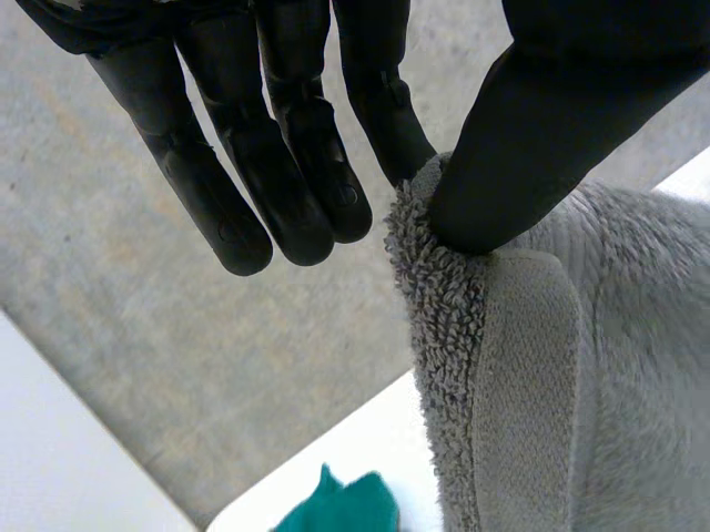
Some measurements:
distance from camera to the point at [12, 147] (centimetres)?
58.0 cm
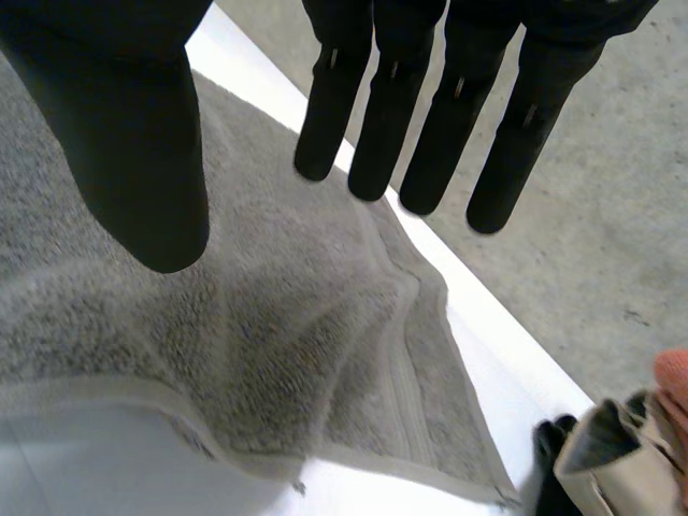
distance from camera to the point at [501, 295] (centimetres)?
57.4 cm
